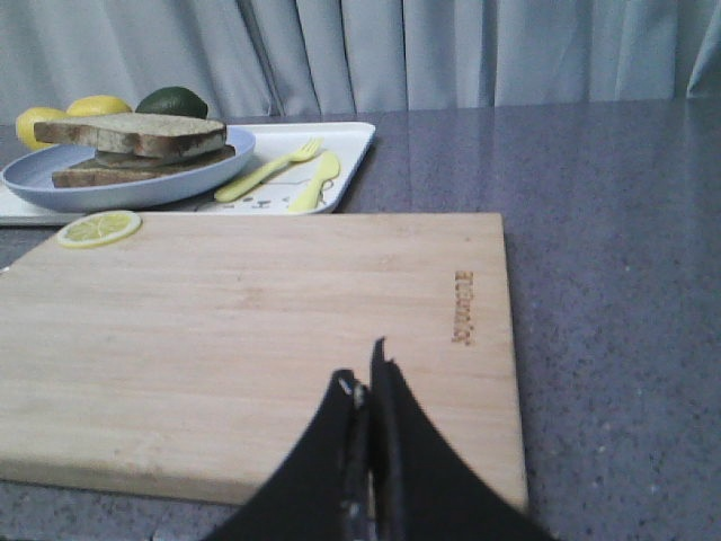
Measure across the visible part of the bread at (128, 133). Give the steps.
Physical size ≈ 16.2 cm
Edges: (34, 127), (224, 141)
Size in the image = √((224 − 34)² + (141 − 127)²) = 191 px
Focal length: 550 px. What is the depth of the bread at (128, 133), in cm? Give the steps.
Depth = focal length × physical size ÷ size in the image = 550 × 16.2 ÷ 191 = 46.6 cm
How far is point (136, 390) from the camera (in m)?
0.254
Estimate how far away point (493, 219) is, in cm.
37.9
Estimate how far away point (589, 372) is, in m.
0.263
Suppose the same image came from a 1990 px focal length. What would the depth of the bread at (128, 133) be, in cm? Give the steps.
Depth = focal length × physical size ÷ size in the image = 1990 × 16.2 ÷ 191 = 168.8 cm
